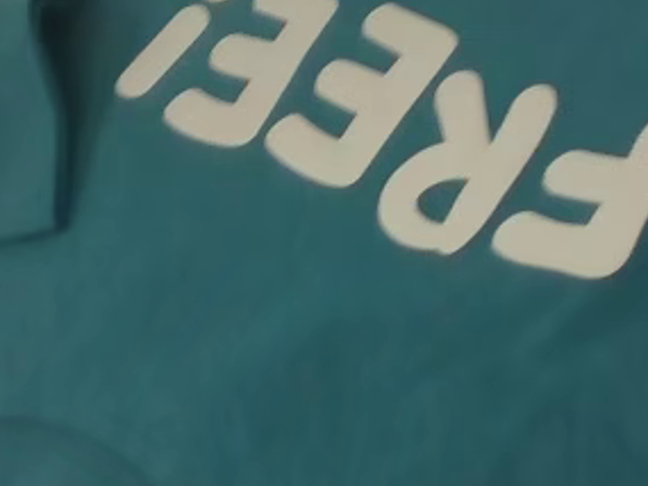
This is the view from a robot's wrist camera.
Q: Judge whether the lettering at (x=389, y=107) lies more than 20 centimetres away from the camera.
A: Yes
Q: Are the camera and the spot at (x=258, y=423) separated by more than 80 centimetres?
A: No
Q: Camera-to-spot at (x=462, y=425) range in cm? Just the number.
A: 30.1
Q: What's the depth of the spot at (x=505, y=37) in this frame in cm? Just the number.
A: 34.9
